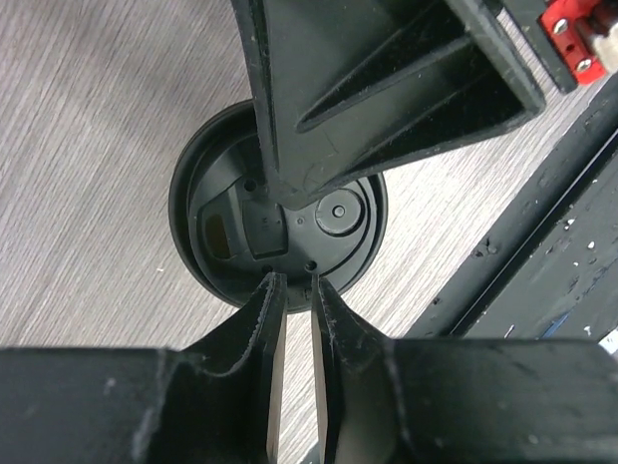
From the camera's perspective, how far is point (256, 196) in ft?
0.464

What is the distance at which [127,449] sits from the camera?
0.095 feet

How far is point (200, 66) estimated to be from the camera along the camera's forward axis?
0.722 feet

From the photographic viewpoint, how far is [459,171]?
0.858ft

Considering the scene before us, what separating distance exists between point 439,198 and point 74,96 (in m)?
0.230

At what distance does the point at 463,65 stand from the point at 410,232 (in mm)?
191

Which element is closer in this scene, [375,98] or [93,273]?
[375,98]

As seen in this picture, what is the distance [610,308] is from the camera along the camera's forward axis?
310 mm

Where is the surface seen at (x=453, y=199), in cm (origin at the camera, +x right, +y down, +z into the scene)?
(9.8, -2.2, 26.7)

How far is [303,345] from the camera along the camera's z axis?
282mm

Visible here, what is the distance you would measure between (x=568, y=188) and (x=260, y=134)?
0.277 metres

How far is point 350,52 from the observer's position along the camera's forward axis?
3.28 inches

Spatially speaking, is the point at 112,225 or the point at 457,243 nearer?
the point at 112,225

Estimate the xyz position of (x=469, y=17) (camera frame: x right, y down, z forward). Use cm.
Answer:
(2.6, -3.5, 6.3)

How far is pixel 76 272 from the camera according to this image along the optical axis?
243mm

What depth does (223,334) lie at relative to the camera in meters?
0.088

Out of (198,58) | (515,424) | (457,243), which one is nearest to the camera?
(515,424)

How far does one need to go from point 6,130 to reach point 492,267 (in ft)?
1.092

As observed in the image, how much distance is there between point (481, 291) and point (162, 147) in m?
0.255

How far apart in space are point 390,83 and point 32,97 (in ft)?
0.711

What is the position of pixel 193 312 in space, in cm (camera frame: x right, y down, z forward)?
(-7.8, 5.4, 26.2)

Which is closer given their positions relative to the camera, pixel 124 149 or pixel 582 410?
pixel 582 410

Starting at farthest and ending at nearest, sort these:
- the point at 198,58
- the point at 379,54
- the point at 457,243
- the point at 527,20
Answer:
1. the point at 457,243
2. the point at 198,58
3. the point at 379,54
4. the point at 527,20
